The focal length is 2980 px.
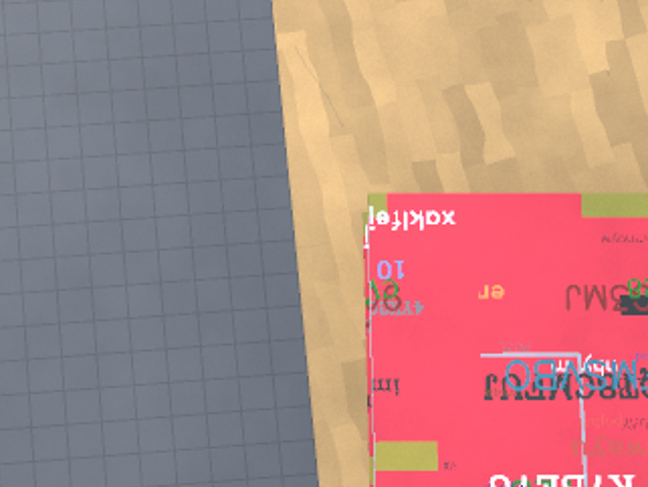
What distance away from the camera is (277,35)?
108.6cm

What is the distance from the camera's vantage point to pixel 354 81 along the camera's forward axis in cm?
108.3

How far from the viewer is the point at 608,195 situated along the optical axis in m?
1.052

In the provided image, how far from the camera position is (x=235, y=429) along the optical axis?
3.416 feet

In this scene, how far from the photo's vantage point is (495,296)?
1.038 meters

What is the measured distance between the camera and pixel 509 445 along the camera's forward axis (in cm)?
102.2

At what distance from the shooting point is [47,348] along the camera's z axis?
1045 mm

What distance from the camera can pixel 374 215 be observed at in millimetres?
1044
